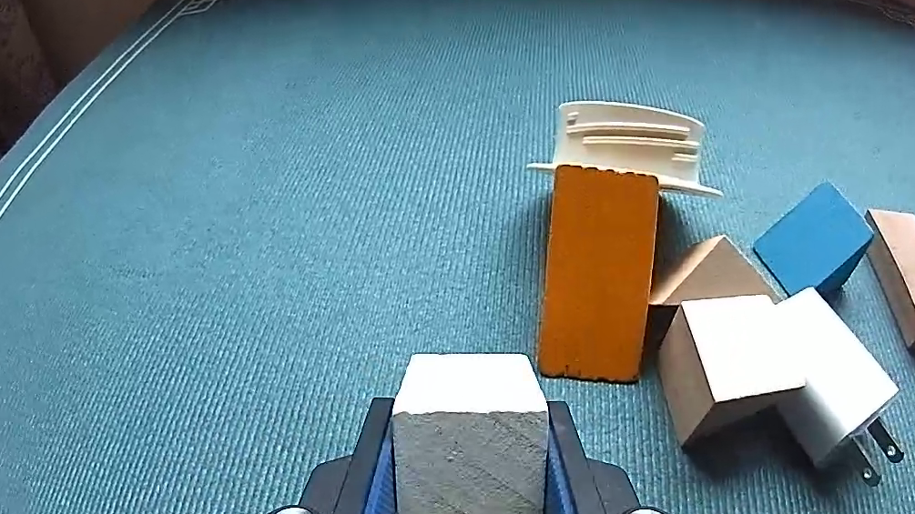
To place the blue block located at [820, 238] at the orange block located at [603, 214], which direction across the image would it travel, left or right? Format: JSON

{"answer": "left"}

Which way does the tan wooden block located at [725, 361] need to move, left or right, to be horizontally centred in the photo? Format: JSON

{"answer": "left"}

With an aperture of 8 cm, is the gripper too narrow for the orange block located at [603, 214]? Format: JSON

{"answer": false}

